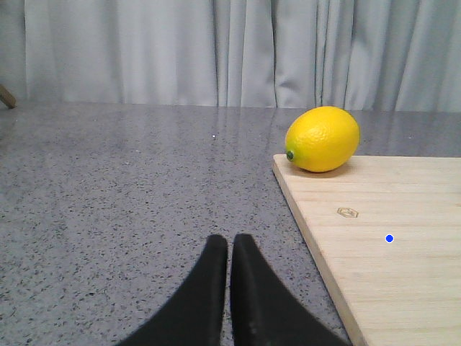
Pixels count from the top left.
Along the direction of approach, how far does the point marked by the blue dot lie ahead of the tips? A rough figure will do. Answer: Approximately 13 centimetres.
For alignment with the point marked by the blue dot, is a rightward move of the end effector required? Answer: yes
